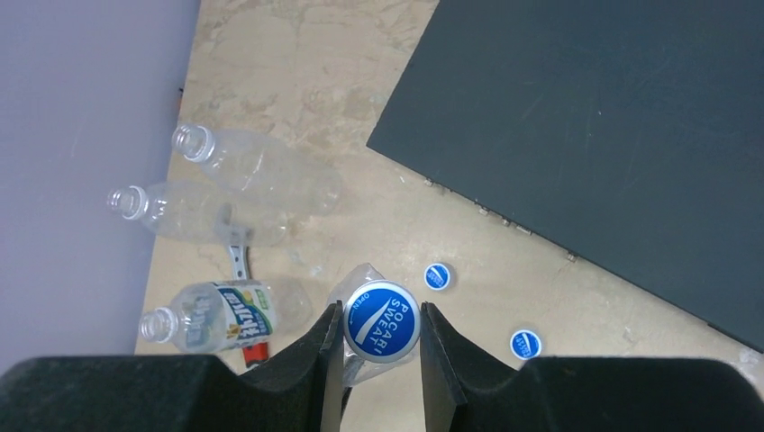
### Making a collage where they overlap and the real depth order is kept, which of the labelled bottle at (259, 168) or the blue-and-white bottle cap at (380, 319) goes in front?
the blue-and-white bottle cap

### Is it false that the blue-and-white bottle cap at (380, 319) is closer to the camera than the labelled bottle at (259, 168)?
no

### If this photo were flipped vertically, top to bottom, would the labelled bottle at (259, 168) be on the left or right side of the blue-and-white bottle cap at (380, 319)?
left

### If the image were flipped so that up becomes down, which side of the labelled bottle at (259, 168) would the blue-and-white bottle cap at (380, 319) be on, left or right?
right

